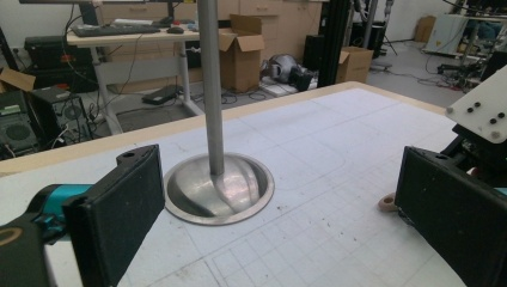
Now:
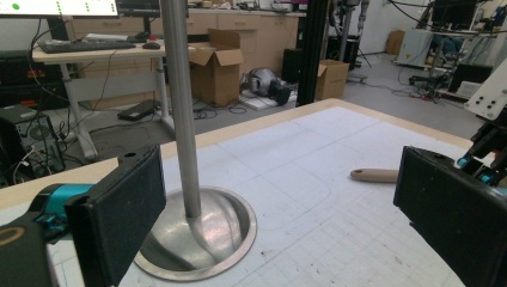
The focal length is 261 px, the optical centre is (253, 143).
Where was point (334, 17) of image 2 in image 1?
[359, 2]
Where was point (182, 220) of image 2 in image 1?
[206, 177]
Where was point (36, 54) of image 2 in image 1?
[70, 38]
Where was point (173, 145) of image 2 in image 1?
[201, 117]
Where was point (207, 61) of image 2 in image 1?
[228, 47]
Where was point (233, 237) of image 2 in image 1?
[252, 194]
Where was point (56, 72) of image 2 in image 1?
[87, 56]
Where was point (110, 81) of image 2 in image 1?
[136, 66]
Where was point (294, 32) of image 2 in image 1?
[317, 18]
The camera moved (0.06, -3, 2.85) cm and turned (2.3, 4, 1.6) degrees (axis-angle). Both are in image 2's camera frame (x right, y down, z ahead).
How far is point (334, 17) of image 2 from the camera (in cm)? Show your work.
Match in image 1: (359, 2)
Lens distortion: small
With the camera's turn undone = (359, 2) rotated by (-2.3, -4, -1.6) degrees = (333, 16)
Disparity in x = 333 - 334 = -1 px, too small to triangulate
Depth by eye: about 357.0 cm
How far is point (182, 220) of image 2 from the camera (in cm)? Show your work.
Match in image 1: (206, 177)
Lens distortion: small
With the camera's turn undone = (206, 177) rotated by (-2.3, -4, -1.6) degrees = (188, 190)
Disparity in y = 190 - 220 = -30 px
Pixels from centre = 190 - 143 = 47 px
Depth = (focal length * move down - pixels from centre * move ahead) / disparity = (261 * (-3) - 47 * 2.85) / (-30) = (-783 - 133.95) / (-30) = -916.95 / (-30) = 30.6 cm
